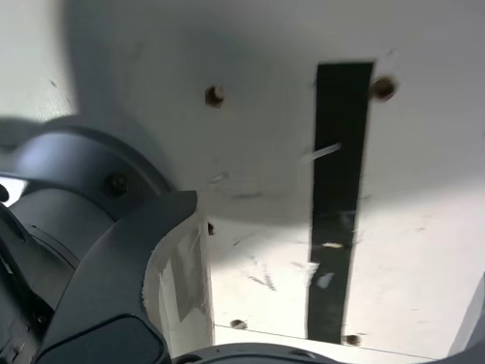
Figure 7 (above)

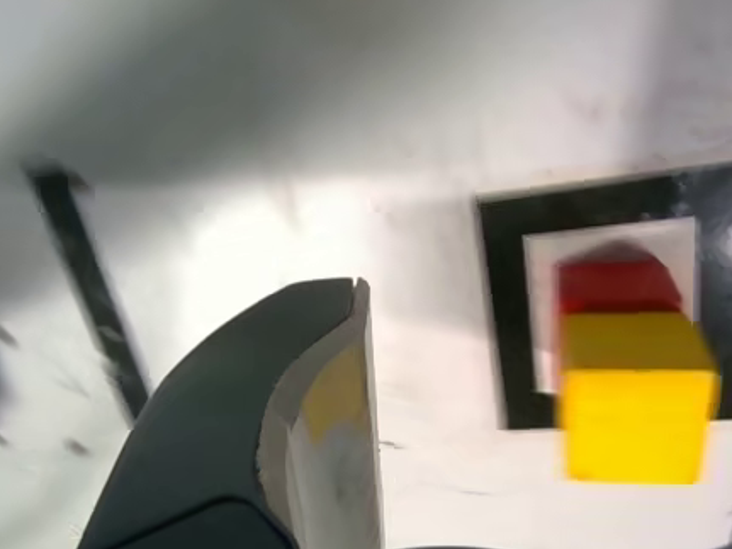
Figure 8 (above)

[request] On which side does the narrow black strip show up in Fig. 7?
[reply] Right.
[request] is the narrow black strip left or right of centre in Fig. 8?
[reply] Left.
